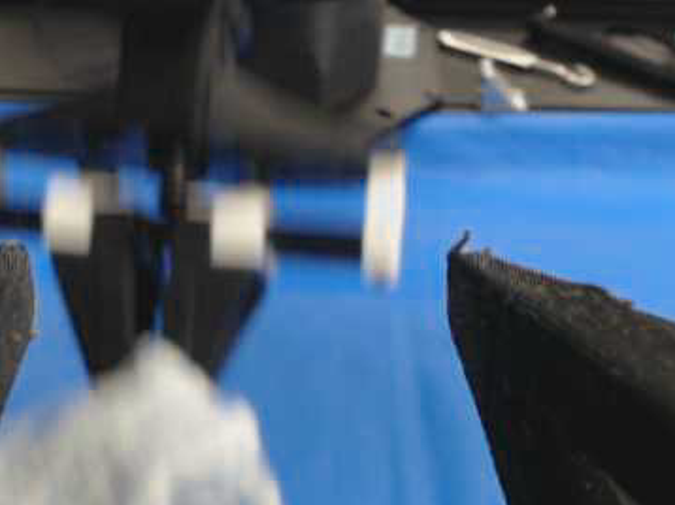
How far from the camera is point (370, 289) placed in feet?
2.067

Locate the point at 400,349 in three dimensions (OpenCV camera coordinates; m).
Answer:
(0.031, 0.048, 0.595)

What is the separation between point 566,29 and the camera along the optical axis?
34.24 inches

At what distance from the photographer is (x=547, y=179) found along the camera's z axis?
0.718 metres

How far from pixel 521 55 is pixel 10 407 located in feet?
1.506

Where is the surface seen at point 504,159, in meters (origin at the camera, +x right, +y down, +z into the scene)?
(0.100, -0.056, 0.732)

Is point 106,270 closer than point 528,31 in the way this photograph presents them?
Yes

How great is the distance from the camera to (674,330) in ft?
0.409

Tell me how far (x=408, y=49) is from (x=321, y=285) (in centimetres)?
23.6

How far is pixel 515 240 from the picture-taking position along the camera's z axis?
670mm

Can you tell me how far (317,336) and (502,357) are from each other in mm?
458

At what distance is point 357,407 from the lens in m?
0.562

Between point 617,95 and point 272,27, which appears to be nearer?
point 272,27

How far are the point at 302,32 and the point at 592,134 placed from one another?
190mm

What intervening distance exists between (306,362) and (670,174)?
27.6 centimetres

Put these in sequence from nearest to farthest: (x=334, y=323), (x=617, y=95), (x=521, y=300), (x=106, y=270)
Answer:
(x=521, y=300) < (x=106, y=270) < (x=334, y=323) < (x=617, y=95)

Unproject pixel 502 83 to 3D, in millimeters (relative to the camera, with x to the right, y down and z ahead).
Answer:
(103, -106, 764)

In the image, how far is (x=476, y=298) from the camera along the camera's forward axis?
0.151 meters

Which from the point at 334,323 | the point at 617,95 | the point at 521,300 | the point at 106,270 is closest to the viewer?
the point at 521,300

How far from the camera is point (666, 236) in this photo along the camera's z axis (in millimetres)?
682

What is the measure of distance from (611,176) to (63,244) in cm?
47.1

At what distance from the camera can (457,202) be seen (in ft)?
2.278

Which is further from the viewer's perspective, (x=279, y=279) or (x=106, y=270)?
(x=279, y=279)
